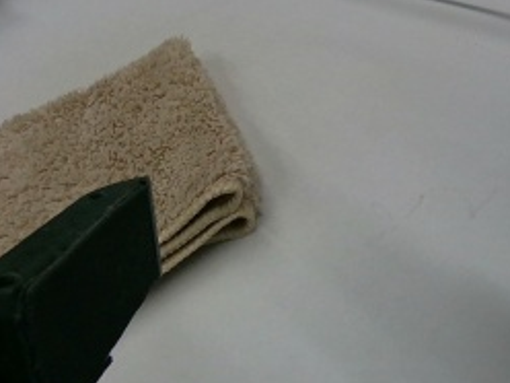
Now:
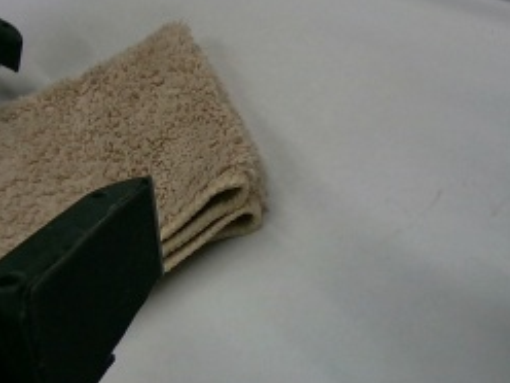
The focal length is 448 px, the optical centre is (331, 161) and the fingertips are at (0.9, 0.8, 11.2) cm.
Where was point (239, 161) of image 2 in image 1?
[233, 168]
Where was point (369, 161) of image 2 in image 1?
[357, 168]
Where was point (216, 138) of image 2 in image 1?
[213, 147]
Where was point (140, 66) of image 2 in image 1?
[143, 80]
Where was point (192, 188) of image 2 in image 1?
[190, 194]
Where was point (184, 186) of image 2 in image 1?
[182, 192]
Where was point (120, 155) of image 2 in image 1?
[123, 163]
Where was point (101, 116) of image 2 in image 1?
[107, 126]
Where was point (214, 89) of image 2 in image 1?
[212, 101]
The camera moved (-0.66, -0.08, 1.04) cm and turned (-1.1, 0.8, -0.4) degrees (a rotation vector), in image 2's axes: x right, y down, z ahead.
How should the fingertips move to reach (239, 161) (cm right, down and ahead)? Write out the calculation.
In image 1: (233, 168)
Lens distortion: small
Without the rotation = (233, 168) rotated by (1.1, -0.8, 0.4) degrees = (226, 159)
Parallax in x = 226 - 239 = -13 px
Pixels from centre = 226 - 331 = -105 px
Depth = (focal length · move right - pixels from centre · move ahead) / parallax = (448 · (-0.66) - (-105) · 1.04) / (-13) = (-295.68 - (-109.2)) / (-13) = -186.48 / (-13) = 14.3 cm
Right of the camera = (x - centre x) · depth / focal length = (239 - 331) · 14.3 / 448 = -2.9 cm
Down from the camera = (y - centre y) · depth / focal length = (161 - 161) · 14.3 / 448 = 0.0 cm
From the fingertips = (right, down, depth) - fingertips = (-2.9, 0.0, 14.3) - (0.9, 0.8, 11.2) = (-3.8, -0.8, 3.1) cm
Between the fingers? no
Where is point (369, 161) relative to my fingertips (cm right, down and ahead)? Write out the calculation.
In image 1: (357, 168)
Lens distortion: small
Without the rotation = (357, 168) rotated by (1.1, -0.8, 0.4) degrees = (351, 160)
Parallax in x = 351 - 369 = -18 px
Pixels from centre = 351 - 331 = 20 px
Depth = (focal length · move right - pixels from centre · move ahead) / parallax = (448 · (-0.66) - 20 · 1.04) / (-18) = (-295.68 - 20.8) / (-18) = -316.48 / (-18) = 17.6 cm
Right of the camera = (x - centre x) · depth / focal length = (369 - 331) · 17.6 / 448 = 1.5 cm
Down from the camera = (y - centre y) · depth / focal length = (161 - 161) · 17.6 / 448 = 0.0 cm
From the fingertips = (right, down, depth) - fingertips = (1.5, 0.0, 17.6) - (0.9, 0.8, 11.2) = (0.6, -0.8, 6.4) cm
Between the fingers? no
